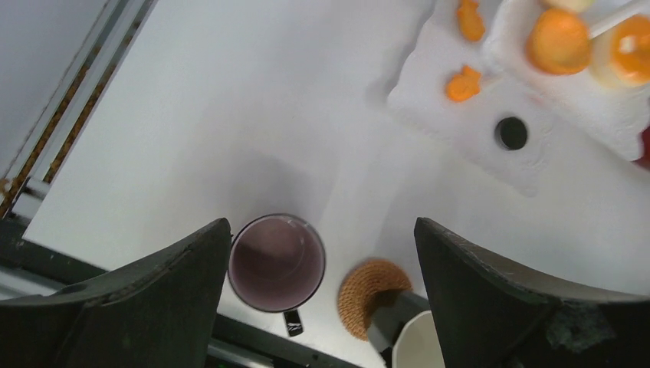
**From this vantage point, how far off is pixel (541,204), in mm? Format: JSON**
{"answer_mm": 465}

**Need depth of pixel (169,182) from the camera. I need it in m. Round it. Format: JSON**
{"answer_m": 0.37}

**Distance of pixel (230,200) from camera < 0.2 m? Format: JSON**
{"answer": false}

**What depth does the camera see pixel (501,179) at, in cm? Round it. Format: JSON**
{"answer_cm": 45}

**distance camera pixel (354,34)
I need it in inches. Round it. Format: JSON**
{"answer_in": 16}

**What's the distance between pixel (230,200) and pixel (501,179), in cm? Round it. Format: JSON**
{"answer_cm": 36}

